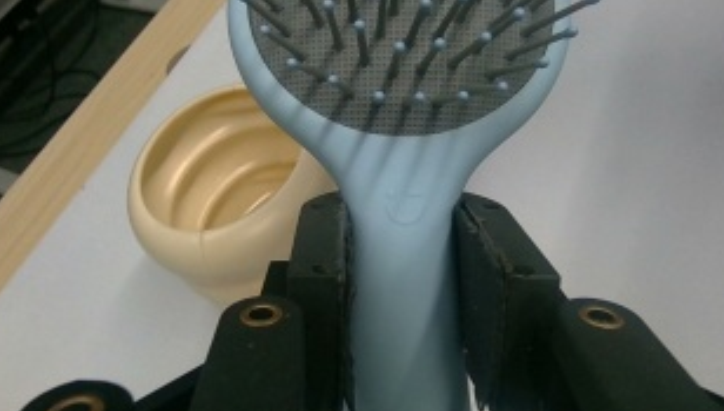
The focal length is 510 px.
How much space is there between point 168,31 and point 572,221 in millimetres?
407

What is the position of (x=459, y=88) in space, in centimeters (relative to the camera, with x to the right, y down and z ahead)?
(1.7, -2.0, 8.7)

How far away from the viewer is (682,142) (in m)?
0.289

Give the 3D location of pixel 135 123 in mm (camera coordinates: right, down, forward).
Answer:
(-180, -65, 401)

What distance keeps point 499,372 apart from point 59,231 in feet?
1.217

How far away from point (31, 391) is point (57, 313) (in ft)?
0.156

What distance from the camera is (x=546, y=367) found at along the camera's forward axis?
69mm

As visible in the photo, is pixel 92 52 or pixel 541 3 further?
pixel 92 52

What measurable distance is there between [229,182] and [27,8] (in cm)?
198.1

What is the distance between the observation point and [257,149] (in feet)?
0.901

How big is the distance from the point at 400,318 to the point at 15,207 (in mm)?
440

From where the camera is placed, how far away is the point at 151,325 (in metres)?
0.304

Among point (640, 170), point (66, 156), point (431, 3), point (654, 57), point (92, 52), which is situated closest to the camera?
point (431, 3)

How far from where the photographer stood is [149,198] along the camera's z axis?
0.232m

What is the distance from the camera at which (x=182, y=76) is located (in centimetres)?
41.6

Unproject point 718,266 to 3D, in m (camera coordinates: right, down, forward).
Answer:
(0.175, 0.030, 0.252)

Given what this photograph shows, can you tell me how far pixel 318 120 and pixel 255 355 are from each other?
0.043m

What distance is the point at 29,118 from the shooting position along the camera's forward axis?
62.48 inches

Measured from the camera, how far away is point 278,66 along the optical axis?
87mm

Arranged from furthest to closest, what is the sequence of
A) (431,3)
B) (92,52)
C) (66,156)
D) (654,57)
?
(92,52)
(66,156)
(654,57)
(431,3)

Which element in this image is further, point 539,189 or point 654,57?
point 654,57

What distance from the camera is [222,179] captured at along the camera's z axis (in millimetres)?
280

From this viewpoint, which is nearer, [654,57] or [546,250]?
[546,250]
